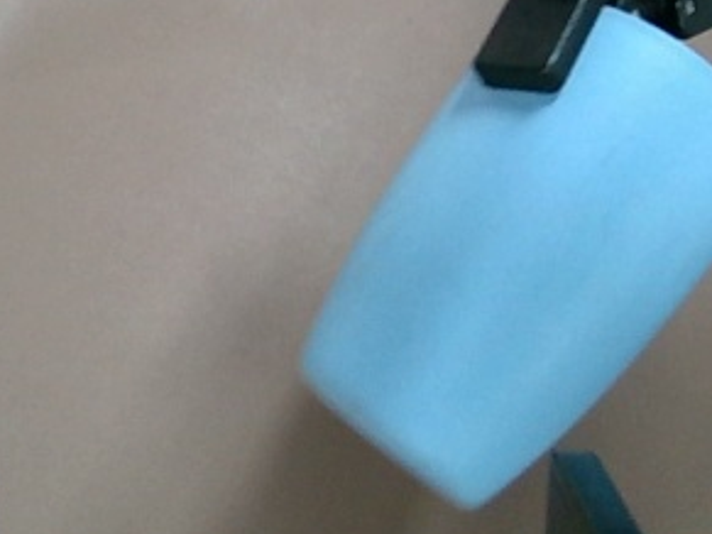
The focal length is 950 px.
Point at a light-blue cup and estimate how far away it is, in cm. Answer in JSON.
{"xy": [544, 231], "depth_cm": 20.0}
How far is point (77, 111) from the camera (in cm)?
59.0
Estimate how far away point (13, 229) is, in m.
0.548
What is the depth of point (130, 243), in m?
0.558
